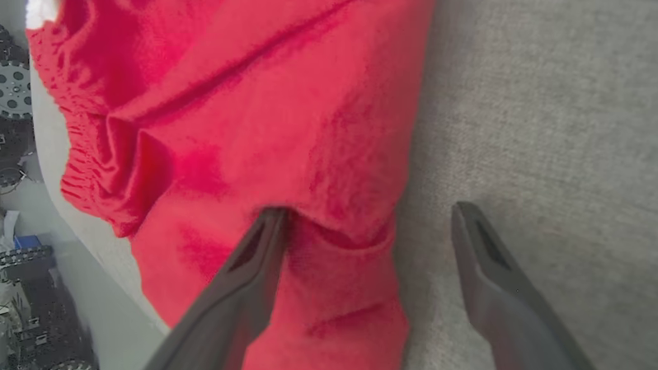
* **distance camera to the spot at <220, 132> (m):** 0.119
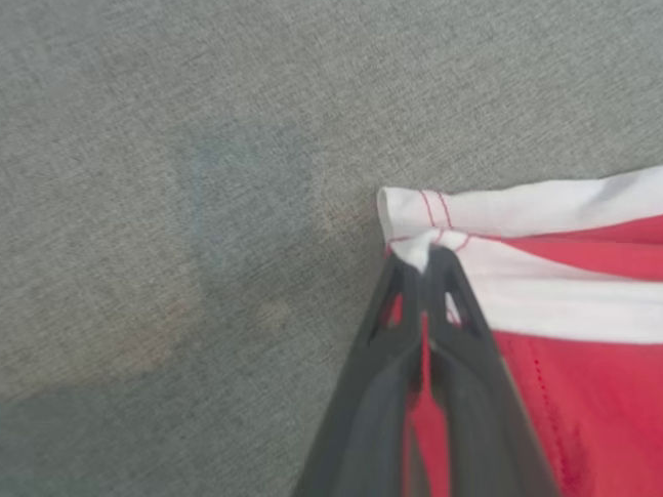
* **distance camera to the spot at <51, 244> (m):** 0.143
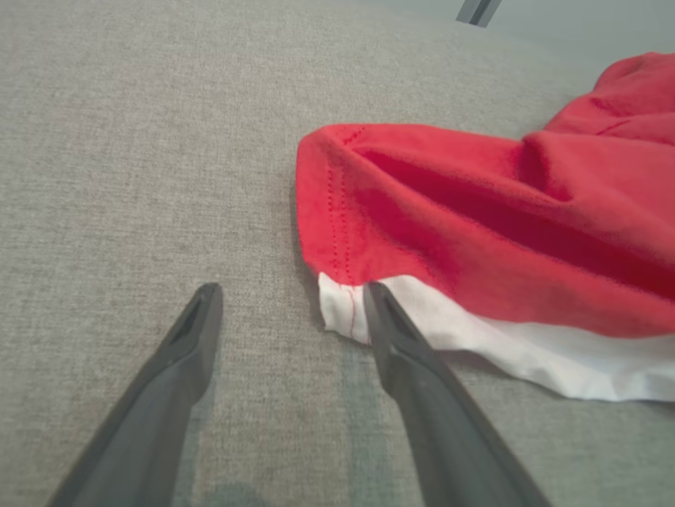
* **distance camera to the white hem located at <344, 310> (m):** 0.115
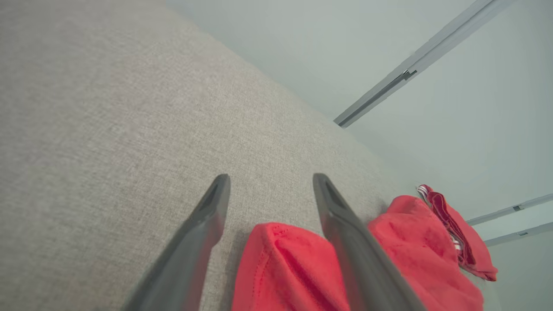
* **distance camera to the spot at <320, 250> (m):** 0.149
